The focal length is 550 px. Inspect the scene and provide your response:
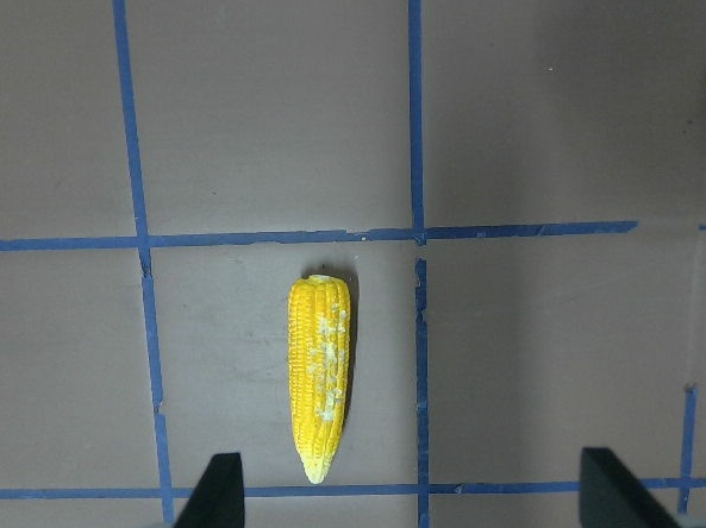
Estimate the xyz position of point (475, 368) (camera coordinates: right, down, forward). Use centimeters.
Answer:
(10.9, 9.3, 48.8)

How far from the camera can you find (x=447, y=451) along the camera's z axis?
50.3 cm

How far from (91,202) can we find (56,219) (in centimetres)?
3.5

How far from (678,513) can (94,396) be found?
550mm

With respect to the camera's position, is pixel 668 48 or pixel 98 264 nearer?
pixel 668 48

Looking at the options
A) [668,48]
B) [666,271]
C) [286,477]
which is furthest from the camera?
[286,477]

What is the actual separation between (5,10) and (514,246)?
46.3cm

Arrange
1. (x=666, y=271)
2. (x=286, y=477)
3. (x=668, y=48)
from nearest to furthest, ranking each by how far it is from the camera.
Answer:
(x=668, y=48)
(x=666, y=271)
(x=286, y=477)

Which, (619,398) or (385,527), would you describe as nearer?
(619,398)

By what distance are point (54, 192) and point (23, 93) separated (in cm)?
8.4

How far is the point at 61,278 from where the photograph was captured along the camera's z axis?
1.605 ft

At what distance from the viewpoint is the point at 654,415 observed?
0.489 m

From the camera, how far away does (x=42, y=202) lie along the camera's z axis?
1.568 ft

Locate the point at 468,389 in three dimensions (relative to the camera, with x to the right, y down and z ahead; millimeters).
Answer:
(104, 113, 492)

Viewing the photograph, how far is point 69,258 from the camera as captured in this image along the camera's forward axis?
486 millimetres

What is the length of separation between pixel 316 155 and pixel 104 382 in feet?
0.924

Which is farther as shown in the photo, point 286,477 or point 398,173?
point 286,477

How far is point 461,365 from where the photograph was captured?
1.602ft

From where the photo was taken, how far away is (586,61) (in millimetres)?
439

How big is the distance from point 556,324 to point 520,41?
0.785ft

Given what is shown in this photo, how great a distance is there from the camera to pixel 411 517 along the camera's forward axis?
51.6 cm

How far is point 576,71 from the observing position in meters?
0.441

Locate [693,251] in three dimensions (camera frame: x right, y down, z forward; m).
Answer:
(0.290, -0.011, 0.462)
